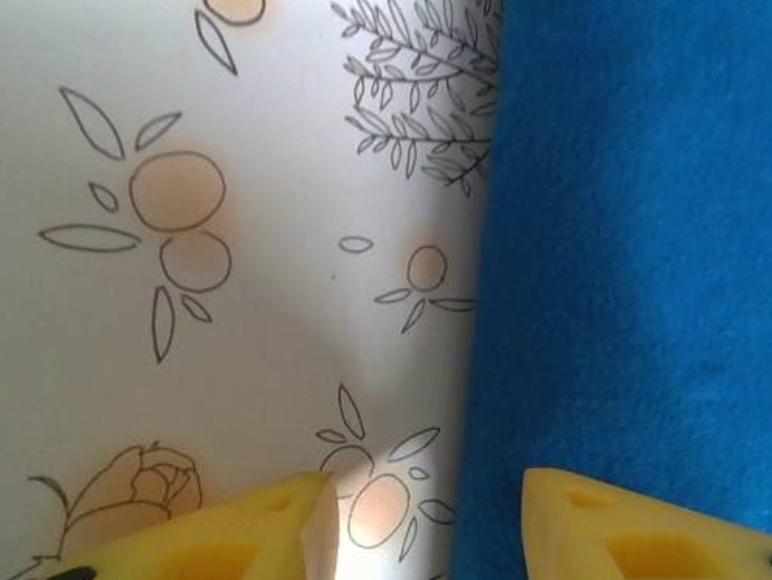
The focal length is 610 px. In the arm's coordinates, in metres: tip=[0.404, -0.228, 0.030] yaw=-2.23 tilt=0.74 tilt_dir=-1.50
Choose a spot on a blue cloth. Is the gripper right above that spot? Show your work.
Blue cloth: pixel (692, 343)
Where the gripper would land: (392, 476)
Error right in the image ≈ 0.052 m
Error up in the image ≈ 0.020 m
Image right, in the arm's axes = (cos(yaw), sin(yaw)) = (cos(-2.23), sin(-2.23)) = (-0.612, -0.790)
Image up, in the arm's axes = (-sin(yaw), cos(yaw)) = (0.790, -0.612)
Move = error right × image right + error up × image up = 0.052 × (-0.612, -0.790) + 0.020 × (0.790, -0.612) = (-0.016, -0.053) m
Target = tip + move = (0.404, -0.228) + (-0.016, -0.053) = (0.388, -0.281) m
Length of the move = √((-0.016)² + (-0.053)²) = 0.055 m
Lined up (within 0.02 m)? 0.055 ≥ 0.02, so no
